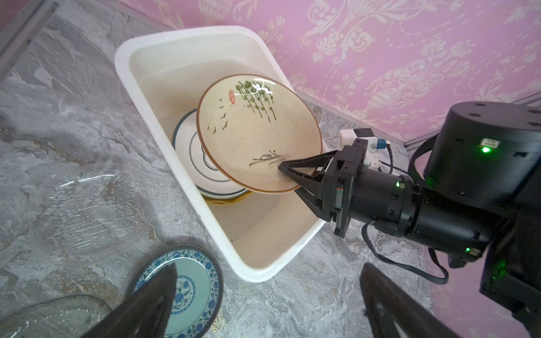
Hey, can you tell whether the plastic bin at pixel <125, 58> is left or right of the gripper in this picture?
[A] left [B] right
[A] left
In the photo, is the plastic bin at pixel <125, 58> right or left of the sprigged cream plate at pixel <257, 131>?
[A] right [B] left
[B] left
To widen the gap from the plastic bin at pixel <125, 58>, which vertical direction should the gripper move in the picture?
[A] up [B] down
[B] down
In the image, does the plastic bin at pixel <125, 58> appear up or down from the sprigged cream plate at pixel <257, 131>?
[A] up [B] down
[A] up
